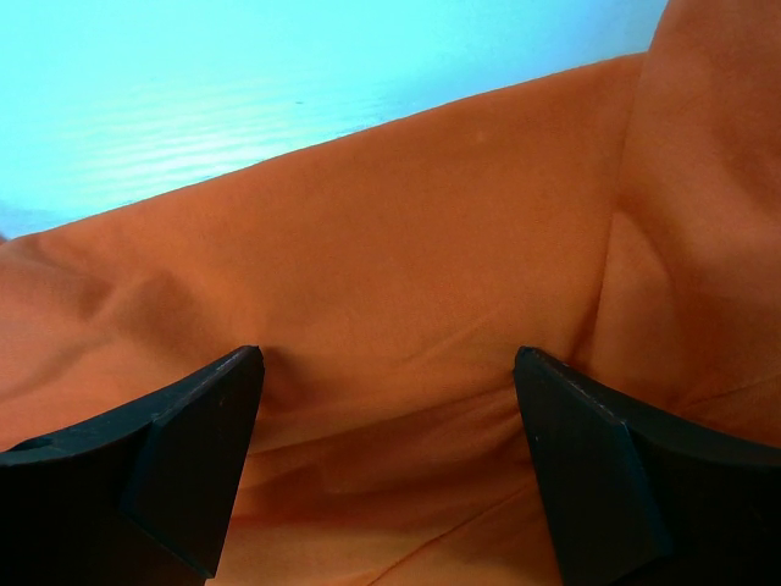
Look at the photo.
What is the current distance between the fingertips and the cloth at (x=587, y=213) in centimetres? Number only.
7.3

